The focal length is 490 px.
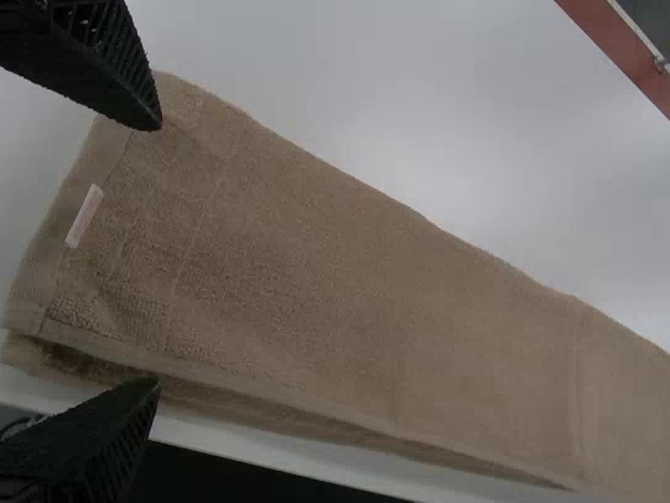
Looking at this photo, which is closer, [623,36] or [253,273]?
[253,273]

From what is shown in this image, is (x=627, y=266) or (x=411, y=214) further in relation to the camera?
(x=627, y=266)

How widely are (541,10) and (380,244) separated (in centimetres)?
44.3

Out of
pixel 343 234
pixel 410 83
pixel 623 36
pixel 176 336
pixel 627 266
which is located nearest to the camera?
pixel 176 336

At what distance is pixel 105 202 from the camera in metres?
0.233

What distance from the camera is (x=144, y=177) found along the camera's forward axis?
0.246 meters

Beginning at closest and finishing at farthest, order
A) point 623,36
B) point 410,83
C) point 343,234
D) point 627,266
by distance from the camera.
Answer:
point 343,234
point 410,83
point 627,266
point 623,36

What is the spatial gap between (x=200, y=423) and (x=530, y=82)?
1.551 feet

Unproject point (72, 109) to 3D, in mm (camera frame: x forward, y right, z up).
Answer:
(257, -137, 74)

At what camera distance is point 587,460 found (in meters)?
0.403

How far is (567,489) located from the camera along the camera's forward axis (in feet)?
1.255

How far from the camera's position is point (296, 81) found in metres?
0.341

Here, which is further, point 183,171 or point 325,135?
point 325,135

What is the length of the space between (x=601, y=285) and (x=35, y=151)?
0.498 m

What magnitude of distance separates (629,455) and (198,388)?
41.7 cm

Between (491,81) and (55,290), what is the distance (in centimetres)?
42.3

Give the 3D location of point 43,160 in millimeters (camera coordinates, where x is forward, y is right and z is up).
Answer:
(244, -143, 45)

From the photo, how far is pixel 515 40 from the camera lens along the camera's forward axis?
0.524 metres

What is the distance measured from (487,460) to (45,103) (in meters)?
0.343

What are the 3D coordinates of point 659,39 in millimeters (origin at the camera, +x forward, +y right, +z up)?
(3331, 2303, 1510)

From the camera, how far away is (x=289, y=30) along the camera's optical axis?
350 mm

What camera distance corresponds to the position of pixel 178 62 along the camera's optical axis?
0.978ft

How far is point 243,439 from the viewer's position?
26.3 cm
